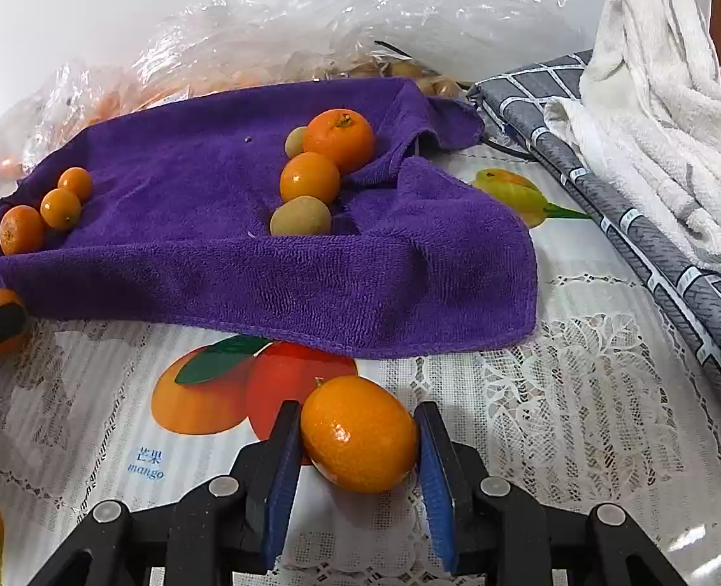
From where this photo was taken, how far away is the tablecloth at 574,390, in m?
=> 0.126 m
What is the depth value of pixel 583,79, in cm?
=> 23.6 cm
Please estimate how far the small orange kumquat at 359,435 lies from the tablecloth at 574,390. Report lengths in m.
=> 0.085 m
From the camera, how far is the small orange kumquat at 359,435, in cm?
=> 9.5 cm
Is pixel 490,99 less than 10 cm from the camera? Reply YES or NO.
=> NO
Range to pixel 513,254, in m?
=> 0.140 m
